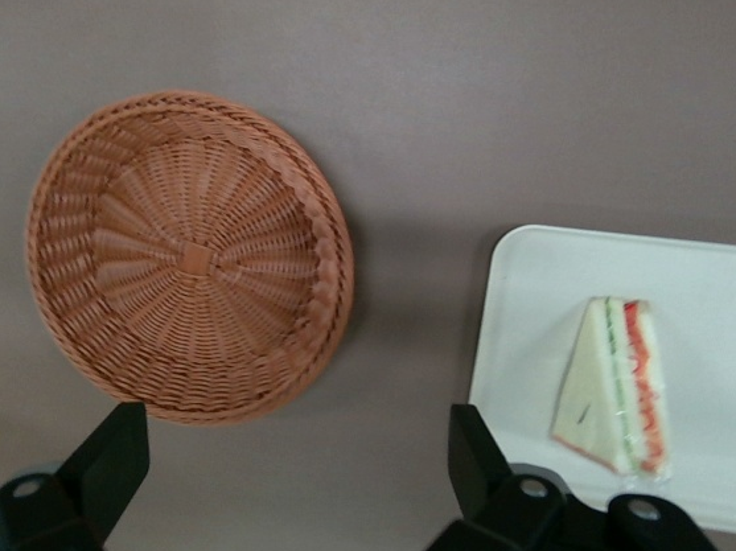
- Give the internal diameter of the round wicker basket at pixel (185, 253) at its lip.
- 0.274 metres
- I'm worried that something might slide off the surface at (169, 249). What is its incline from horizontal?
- 2 degrees
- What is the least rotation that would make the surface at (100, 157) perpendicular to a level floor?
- 30 degrees
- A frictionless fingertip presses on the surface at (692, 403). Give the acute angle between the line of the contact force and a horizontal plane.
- 90 degrees
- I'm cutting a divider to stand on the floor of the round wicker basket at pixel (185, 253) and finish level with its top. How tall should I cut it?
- 0.045 metres
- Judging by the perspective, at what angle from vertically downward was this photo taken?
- 15 degrees
